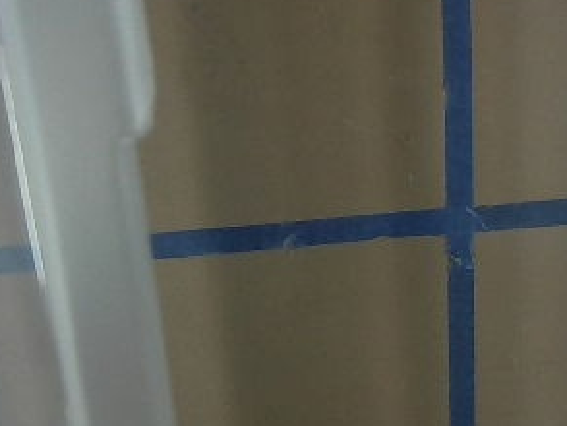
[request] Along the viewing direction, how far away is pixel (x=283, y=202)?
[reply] 31.8 centimeters.
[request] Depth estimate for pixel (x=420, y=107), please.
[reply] 30.9 centimeters.
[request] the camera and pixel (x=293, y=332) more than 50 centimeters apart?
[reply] No.
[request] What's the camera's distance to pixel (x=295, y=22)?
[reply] 29.8 centimeters.
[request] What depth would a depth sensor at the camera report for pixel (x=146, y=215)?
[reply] 31.8 centimeters.
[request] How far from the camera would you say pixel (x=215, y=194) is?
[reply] 31.6 centimeters.
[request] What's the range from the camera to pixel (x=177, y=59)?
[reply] 30.0 centimeters.
